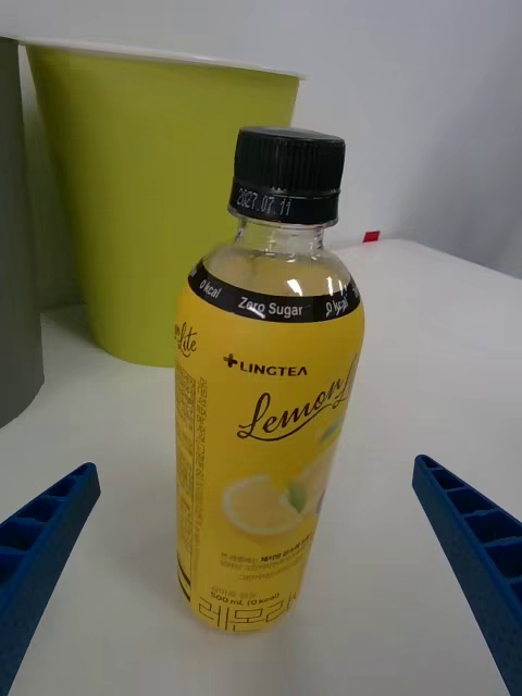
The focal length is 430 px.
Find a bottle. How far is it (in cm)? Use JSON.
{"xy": [273, 424], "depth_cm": 12.8}
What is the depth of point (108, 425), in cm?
30.5
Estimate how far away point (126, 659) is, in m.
0.183
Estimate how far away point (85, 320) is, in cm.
43.0
